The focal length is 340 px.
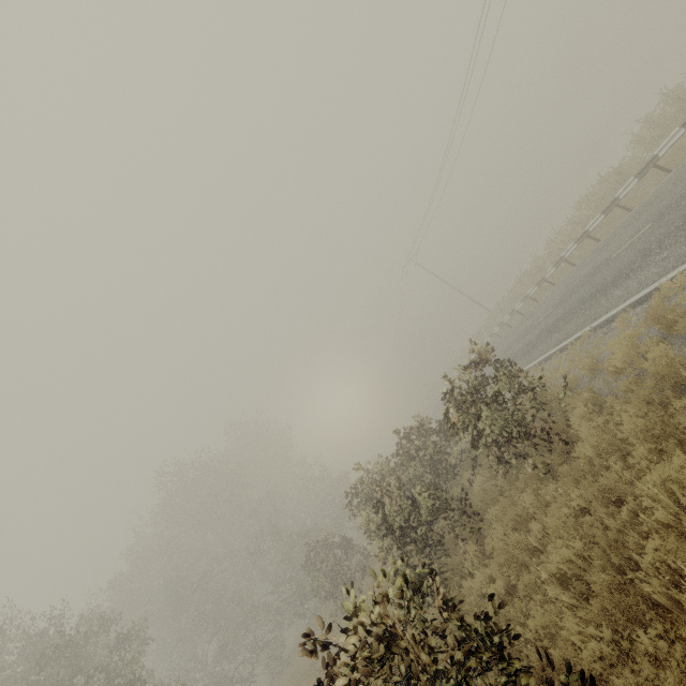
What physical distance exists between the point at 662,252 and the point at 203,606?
29712 millimetres

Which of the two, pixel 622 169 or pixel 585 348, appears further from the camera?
pixel 622 169

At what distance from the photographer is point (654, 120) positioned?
15242 millimetres

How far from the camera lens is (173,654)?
24766 millimetres

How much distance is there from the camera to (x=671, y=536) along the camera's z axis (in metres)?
3.71

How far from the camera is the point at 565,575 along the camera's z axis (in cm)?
531

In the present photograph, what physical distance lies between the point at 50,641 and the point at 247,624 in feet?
49.2

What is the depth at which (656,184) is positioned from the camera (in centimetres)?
1352

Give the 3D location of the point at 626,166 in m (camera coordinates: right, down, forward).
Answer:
(14.13, -8.79, 17.09)

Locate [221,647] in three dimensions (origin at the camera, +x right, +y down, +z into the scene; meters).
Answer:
(-8.32, 20.87, 23.47)

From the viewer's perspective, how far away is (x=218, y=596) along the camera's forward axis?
2275cm

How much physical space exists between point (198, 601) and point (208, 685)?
445 cm

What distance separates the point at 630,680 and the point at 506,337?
2318cm

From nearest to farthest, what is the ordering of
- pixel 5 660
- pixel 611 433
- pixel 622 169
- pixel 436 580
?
pixel 436 580 → pixel 611 433 → pixel 5 660 → pixel 622 169

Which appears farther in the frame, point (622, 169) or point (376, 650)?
point (622, 169)

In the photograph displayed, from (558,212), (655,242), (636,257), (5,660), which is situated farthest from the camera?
(558,212)

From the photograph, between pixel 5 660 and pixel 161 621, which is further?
pixel 161 621
